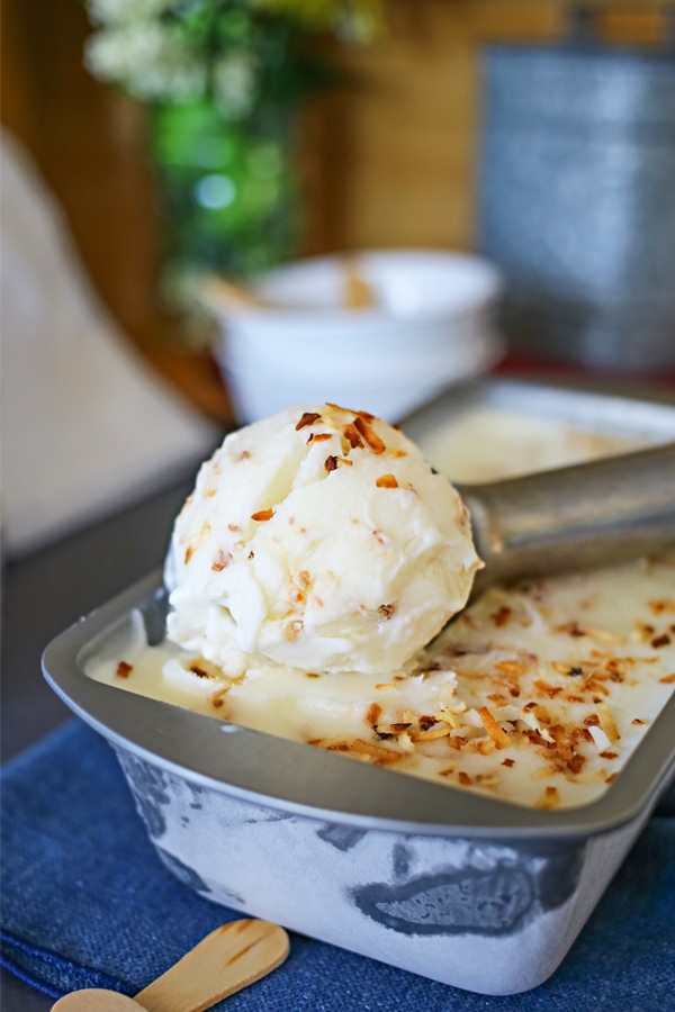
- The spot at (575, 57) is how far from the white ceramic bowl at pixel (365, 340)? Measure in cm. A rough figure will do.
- Somewhere around 14 centimetres.
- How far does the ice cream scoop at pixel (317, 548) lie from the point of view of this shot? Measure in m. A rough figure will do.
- Close to 0.40 metres.
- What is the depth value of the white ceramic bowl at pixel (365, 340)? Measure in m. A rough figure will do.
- Approximately 0.57 metres.
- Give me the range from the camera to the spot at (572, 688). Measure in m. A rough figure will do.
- The depth is 0.41 metres.
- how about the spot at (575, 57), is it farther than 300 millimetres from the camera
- Yes.
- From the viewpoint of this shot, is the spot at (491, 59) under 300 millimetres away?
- No.
